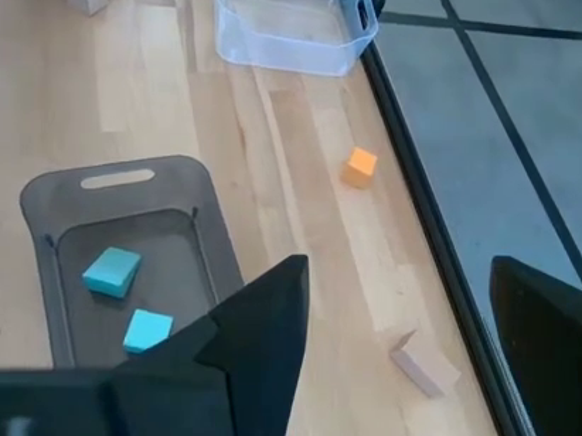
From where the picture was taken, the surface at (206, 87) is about 55.4 cm away.
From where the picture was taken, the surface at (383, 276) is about 50.1 cm away.
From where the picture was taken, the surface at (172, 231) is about 46.7 cm away.
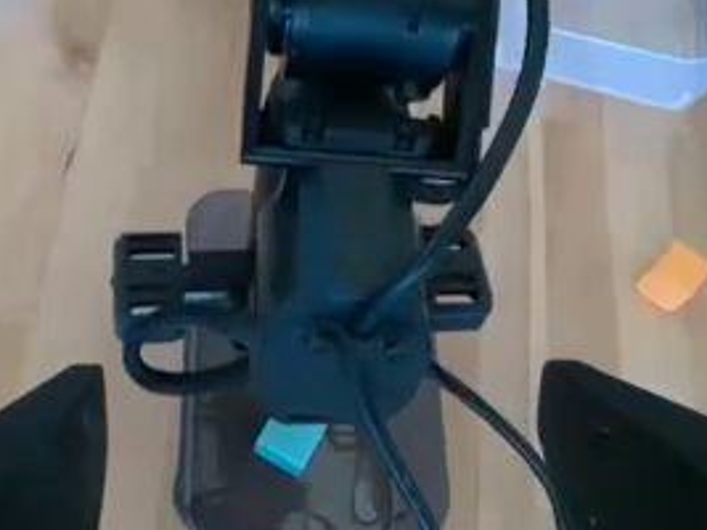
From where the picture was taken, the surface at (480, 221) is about 62.0 cm away.
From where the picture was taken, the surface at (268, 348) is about 29.1 cm away.
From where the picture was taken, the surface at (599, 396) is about 9.6 cm away.
